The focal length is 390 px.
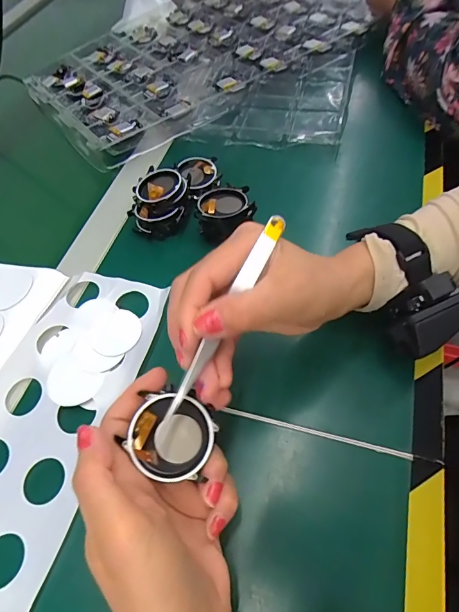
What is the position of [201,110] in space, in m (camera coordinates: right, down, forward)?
(-0.033, -0.227, 0.448)

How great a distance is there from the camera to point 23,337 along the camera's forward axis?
316 millimetres

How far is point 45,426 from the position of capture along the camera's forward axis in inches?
10.91

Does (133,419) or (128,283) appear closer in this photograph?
(133,419)

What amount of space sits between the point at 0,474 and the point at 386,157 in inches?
17.60

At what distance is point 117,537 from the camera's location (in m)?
0.160

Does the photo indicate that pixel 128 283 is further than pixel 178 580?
Yes

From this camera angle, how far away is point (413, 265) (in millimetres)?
258

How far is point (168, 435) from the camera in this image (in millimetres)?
213

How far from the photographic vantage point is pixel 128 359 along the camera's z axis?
30.0 centimetres

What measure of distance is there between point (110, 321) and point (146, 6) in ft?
1.975

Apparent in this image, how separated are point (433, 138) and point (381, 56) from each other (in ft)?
0.468

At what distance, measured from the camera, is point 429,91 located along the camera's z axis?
1.341ft

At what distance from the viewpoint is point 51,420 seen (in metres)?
0.279

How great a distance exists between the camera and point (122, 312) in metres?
0.320

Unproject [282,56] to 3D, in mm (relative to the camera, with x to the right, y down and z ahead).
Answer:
(70, -329, 509)

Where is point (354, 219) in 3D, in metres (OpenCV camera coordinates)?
(0.118, -0.082, 0.365)

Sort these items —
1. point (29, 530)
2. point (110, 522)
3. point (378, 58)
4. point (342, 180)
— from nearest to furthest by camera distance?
point (110, 522), point (29, 530), point (342, 180), point (378, 58)

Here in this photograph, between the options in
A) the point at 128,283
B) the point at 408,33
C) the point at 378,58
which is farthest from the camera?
the point at 378,58

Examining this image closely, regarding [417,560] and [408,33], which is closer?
[417,560]

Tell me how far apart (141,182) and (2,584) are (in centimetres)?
32.0

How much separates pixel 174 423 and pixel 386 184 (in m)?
0.320

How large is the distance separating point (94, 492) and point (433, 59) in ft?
1.597
